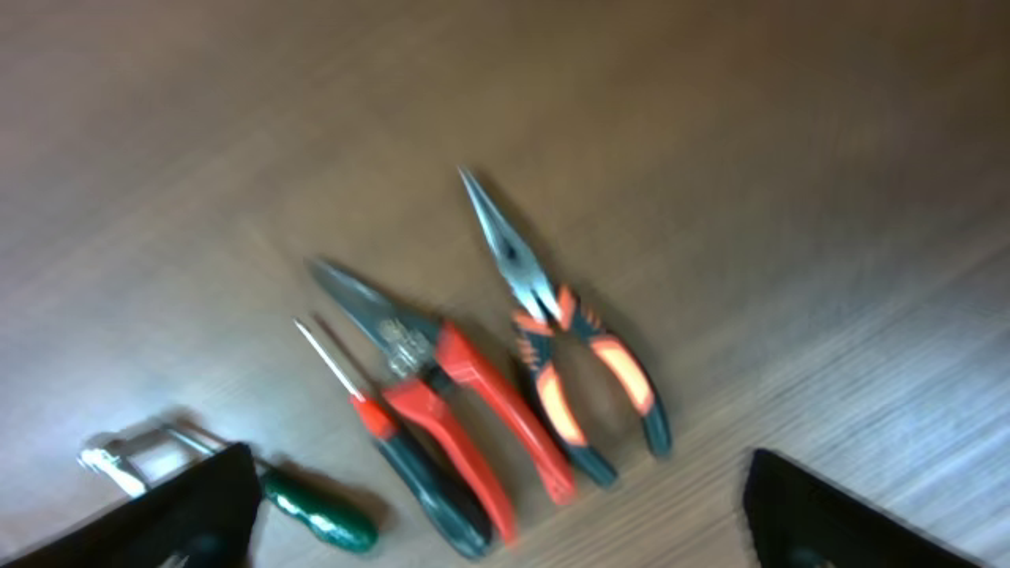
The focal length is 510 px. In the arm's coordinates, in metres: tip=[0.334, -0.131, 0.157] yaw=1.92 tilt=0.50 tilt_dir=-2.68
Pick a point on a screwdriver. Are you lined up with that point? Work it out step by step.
Screwdriver: pixel (458, 515)
Spot straight below the gripper: (522, 373)
Offset right in the picture ~ -0.030 m
Offset up in the picture ~ -0.066 m
Picture right, in the arm's axes = (cos(yaw), sin(yaw)) = (cos(1.92), sin(1.92)) = (-0.342, 0.940)
Picture up, in the arm's axes = (-sin(yaw), cos(yaw)) = (-0.940, -0.342)
Move = offset right * picture right + offset up * picture up = -0.030 * (-0.342, 0.940) + (-0.066) * (-0.940, -0.342) = (0.072, -0.006) m
Goal = tip + move = (0.334, -0.131) + (0.072, -0.006) = (0.406, -0.137) m
Length of the move = sqrt(0.072**2 + (-0.006)**2) = 0.072 m
Lined up (within 0.02 m)? 0.072 >= 0.02, so no
